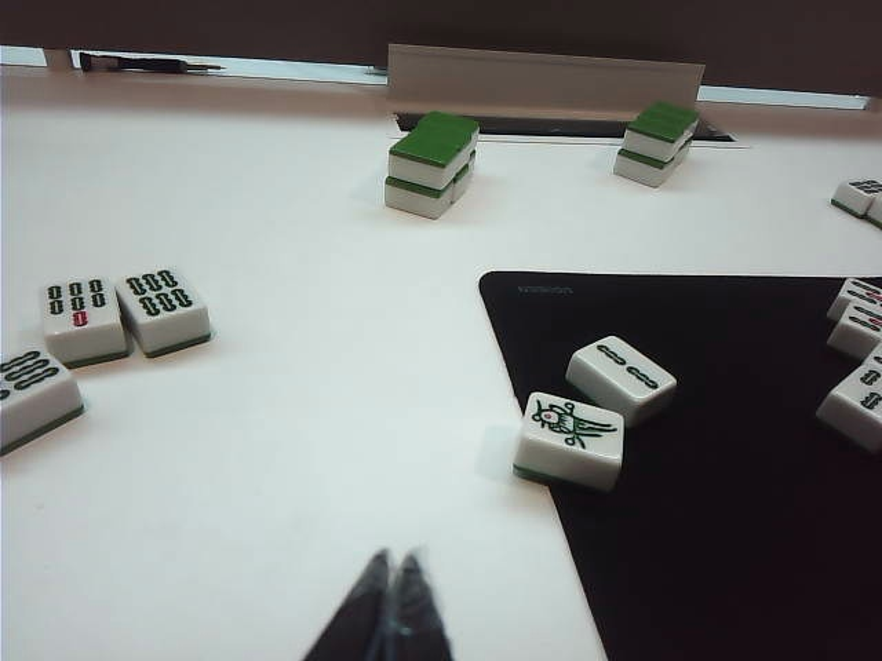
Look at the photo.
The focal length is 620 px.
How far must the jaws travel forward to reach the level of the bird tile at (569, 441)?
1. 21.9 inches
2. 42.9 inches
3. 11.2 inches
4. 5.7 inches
4. 5.7 inches
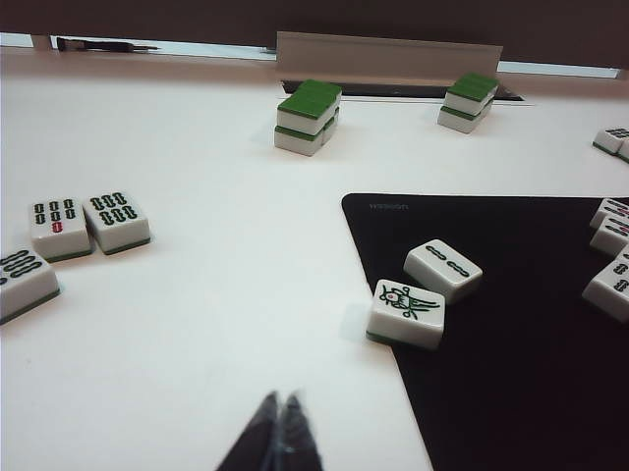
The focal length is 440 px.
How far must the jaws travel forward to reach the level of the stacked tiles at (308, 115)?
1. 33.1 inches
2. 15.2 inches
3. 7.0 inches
2. 15.2 inches
